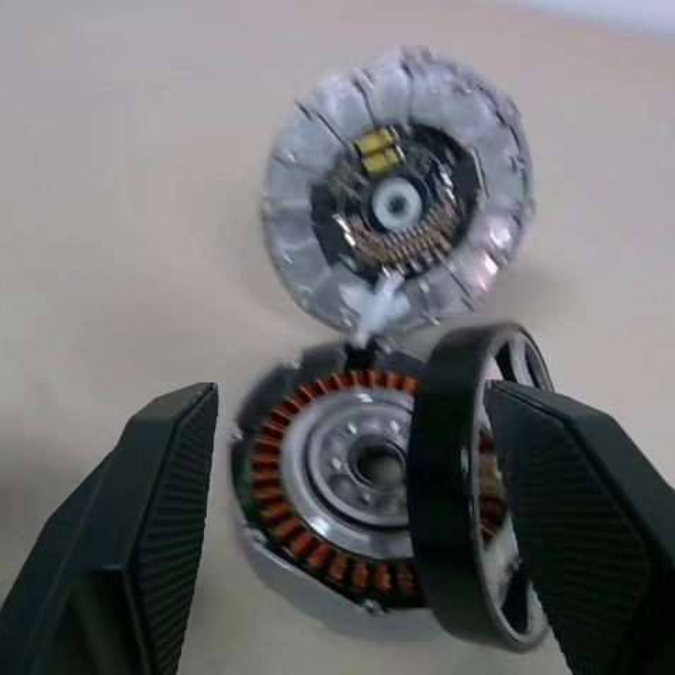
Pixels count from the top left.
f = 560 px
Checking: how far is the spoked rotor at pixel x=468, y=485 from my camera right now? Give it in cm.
The depth is 11cm.
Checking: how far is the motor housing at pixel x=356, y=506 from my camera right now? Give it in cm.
The depth is 16cm.
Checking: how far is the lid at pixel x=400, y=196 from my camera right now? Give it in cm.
The depth is 18cm.
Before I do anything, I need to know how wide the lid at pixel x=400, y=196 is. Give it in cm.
I'd put it at 9cm.
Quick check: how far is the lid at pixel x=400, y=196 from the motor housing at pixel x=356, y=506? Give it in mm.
About 101mm.
